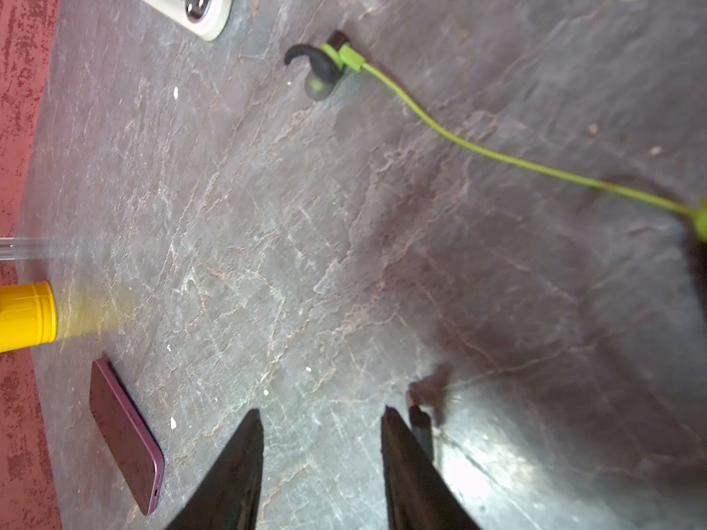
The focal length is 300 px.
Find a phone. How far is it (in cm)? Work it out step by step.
Position in the image: (132, 444)
Opposite edges: (92, 364), (158, 496)
Size in pixels = sqrt((158 - 92)^2 + (496 - 364)^2) = 148 px
Real size ≈ 14.9 cm
Distance = focal length * real size / size in pixels = 300 * 14.9 / 148 = 30.2 cm
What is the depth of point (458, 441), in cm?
11.0
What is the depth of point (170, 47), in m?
0.213
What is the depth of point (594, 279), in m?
0.084
